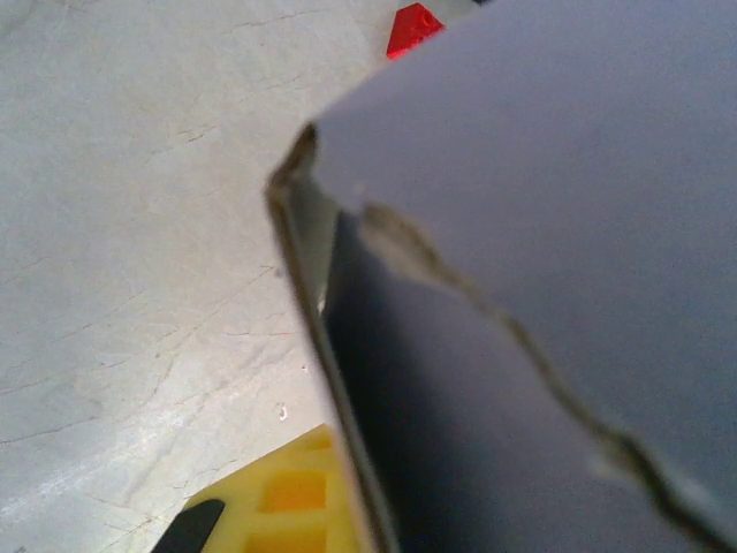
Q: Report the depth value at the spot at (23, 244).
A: Approx. 0.185 m
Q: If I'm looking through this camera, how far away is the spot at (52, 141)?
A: Approx. 0.187 m
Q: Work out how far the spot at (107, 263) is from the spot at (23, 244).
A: Approx. 0.032 m
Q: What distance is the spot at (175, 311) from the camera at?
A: Approx. 0.230 m
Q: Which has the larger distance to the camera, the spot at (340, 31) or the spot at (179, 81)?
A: The spot at (340, 31)
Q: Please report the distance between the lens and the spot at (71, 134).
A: Approx. 0.191 m
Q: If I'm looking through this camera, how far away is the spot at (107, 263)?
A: Approx. 0.206 m
